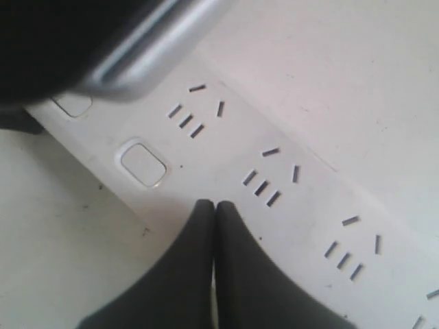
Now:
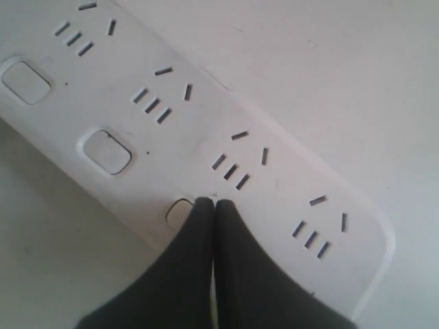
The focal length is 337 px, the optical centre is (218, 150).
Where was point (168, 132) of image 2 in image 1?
hidden
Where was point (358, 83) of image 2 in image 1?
[425, 175]
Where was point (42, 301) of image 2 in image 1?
out of view
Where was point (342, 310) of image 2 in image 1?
out of view
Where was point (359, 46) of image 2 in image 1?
[426, 134]
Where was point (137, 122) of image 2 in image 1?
hidden
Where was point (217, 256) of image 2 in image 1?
on the gripper
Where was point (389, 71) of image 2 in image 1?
out of view
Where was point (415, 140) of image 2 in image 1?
out of view
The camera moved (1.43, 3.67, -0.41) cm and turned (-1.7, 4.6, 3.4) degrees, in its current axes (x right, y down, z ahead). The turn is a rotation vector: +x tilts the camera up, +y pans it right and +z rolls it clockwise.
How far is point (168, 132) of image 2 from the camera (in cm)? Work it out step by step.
In image 1: hidden, so can't triangulate
Estimated depth ≈ 12.7 cm
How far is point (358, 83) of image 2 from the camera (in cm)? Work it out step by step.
In image 1: (425, 175)
Lens distortion: small
With the camera's turn undone = (425, 175) rotated by (1.7, -4.6, -3.4) degrees = (390, 153)
Disparity in y = 153 - 83 = 70 px
Pixels from centre = 153 - 150 = 3 px
Depth = (focal length × move down - pixels from centre × move ahead) / disparity = (337 × 3.67 - 3 × (-0.41)) / 70 = (1236.79 - (-1.23)) / 70 = 1238.02 / 70 = 17.7 cm
